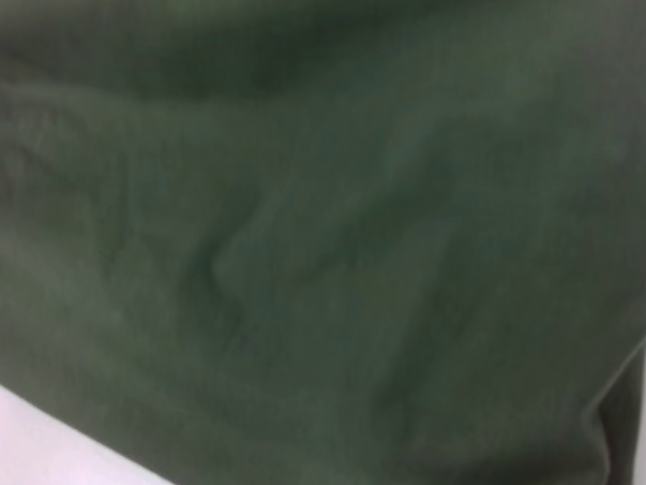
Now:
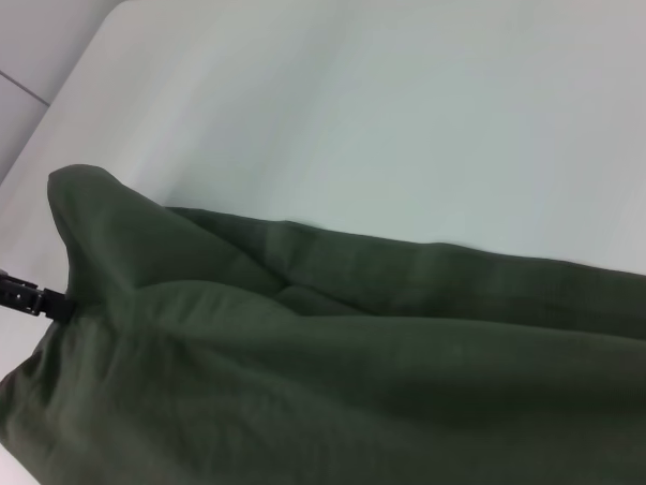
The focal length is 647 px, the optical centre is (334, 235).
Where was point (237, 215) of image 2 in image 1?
out of view
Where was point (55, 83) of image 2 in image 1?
out of view
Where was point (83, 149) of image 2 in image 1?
out of view
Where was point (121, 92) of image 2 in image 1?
out of view
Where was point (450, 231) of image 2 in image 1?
out of view
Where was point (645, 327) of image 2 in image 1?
out of view
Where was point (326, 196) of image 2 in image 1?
out of view
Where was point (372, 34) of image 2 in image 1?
out of view
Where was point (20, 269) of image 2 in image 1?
out of view
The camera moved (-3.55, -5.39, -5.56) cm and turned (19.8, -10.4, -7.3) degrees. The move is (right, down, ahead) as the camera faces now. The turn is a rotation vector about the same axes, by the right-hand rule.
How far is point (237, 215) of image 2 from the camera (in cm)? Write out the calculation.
In image 1: out of view, so can't triangulate
Depth by eye ≈ 47.7 cm
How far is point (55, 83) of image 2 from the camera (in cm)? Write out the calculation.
In image 1: out of view, so can't triangulate
Depth by eye ≈ 81.6 cm
